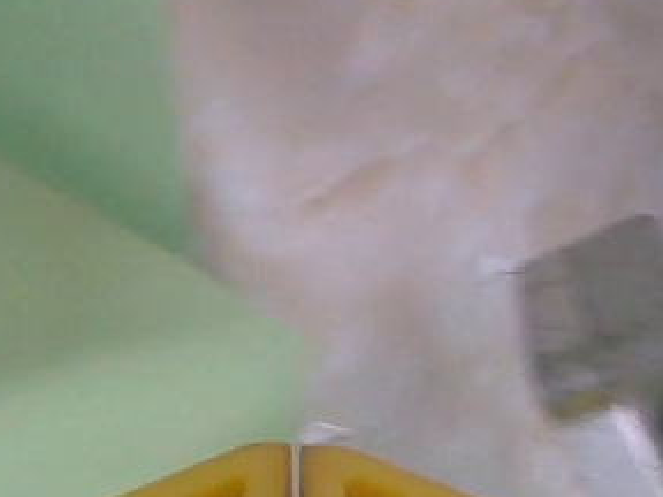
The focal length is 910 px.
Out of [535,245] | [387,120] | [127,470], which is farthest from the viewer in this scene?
[535,245]

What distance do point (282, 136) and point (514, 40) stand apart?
62mm

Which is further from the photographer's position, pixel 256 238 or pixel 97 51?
pixel 256 238

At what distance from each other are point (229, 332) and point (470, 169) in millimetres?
63

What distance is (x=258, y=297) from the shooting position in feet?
0.497

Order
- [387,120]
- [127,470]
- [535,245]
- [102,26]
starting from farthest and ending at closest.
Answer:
1. [535,245]
2. [387,120]
3. [127,470]
4. [102,26]

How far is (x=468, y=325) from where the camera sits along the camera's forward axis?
195 millimetres

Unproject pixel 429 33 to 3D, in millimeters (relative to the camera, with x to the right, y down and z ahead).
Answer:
(18, -39, 163)

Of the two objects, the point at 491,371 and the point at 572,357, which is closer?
the point at 572,357

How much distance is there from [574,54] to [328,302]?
0.081 meters

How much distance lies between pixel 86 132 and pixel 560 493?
17.0 cm

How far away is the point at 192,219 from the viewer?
0.138 metres

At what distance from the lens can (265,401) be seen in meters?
0.158

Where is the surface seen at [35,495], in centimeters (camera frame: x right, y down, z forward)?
(-4.2, 3.5, 13.0)

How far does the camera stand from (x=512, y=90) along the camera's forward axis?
184mm

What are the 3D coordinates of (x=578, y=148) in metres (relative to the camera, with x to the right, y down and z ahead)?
(0.056, -0.023, 0.207)

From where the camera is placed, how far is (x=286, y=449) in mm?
90

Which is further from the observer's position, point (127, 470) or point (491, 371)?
point (491, 371)

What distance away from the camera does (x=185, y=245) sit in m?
0.138

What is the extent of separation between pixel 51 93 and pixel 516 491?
15.7 cm

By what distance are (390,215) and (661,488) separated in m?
0.074

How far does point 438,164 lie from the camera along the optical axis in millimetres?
174

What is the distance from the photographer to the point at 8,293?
11.8cm
